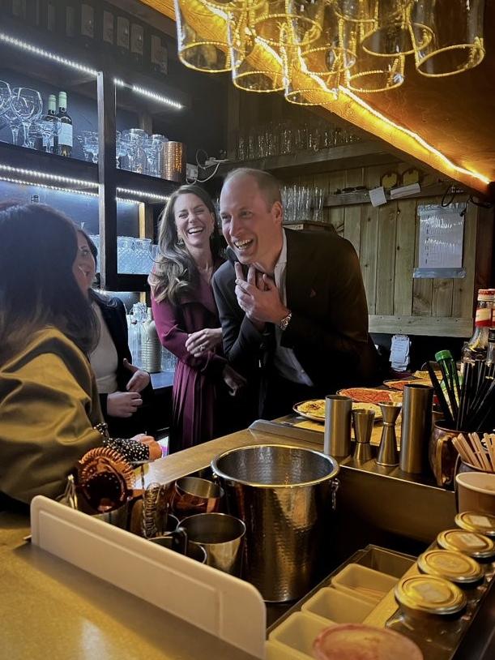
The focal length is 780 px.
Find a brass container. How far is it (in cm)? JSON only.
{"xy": [279, 512], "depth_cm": 114.3}
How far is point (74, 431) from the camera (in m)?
1.189
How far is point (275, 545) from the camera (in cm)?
115.6
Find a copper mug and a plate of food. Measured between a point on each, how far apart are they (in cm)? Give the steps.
Copper mug: pixel (442, 453), depth ≈ 127.5 cm
Plate of food: pixel (319, 409), depth ≈ 177.4 cm
Gap in the image plane ≈ 15.7 cm
Depth gap = 177.4 - 127.5 = 49.9 cm
Total distance = sqrt(gap in the image plane^2 + depth gap^2) = sqrt(15.7^2 + 49.9^2) = 52.3 cm
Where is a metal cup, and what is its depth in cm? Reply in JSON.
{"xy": [416, 427], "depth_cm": 133.3}
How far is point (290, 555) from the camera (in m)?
1.164
